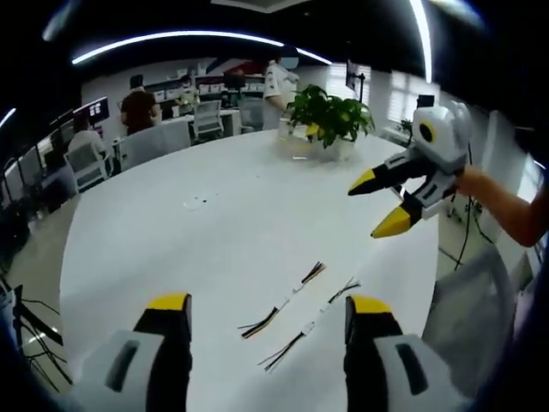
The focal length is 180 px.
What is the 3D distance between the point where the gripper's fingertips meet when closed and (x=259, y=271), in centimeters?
18.8

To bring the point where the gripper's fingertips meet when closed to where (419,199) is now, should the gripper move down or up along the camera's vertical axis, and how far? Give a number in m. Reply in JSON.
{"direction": "up", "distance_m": 0.064}

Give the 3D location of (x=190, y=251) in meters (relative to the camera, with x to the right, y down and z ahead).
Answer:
(-0.165, 0.081, 0.331)

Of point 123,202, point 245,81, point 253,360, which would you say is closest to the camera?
point 253,360

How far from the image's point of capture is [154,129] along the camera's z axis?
0.920 meters

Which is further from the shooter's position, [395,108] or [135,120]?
[395,108]

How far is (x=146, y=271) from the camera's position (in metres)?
0.276

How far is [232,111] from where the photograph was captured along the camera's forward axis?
302.4 centimetres

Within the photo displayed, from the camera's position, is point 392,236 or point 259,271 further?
point 392,236

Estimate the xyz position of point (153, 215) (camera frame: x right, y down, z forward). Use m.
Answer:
(-0.320, 0.013, 0.415)

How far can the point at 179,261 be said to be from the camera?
0.308 metres

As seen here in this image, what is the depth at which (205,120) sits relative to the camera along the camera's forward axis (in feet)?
9.240

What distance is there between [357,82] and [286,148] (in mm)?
2040

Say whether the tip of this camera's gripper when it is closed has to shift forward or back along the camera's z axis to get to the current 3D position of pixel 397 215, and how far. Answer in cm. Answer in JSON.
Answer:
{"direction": "forward", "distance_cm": 4.1}

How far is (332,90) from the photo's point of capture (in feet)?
14.793

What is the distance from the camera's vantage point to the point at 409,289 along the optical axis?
0.250 m

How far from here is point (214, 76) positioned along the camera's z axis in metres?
4.248

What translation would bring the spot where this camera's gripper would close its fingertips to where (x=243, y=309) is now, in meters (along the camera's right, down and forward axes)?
(-0.041, 0.100, 0.119)

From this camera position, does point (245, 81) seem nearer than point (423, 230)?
No

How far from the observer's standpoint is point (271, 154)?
2.575 feet

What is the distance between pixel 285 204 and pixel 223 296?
0.937 feet

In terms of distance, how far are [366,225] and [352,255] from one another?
0.392 ft

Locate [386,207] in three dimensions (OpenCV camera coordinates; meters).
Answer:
(0.356, -0.011, 0.476)

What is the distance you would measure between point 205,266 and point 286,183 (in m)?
0.366

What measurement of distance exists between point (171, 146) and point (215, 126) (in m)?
2.316

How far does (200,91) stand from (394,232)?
19.355 feet

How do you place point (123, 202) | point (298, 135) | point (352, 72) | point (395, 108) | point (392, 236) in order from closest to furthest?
point (392, 236) → point (123, 202) → point (298, 135) → point (352, 72) → point (395, 108)
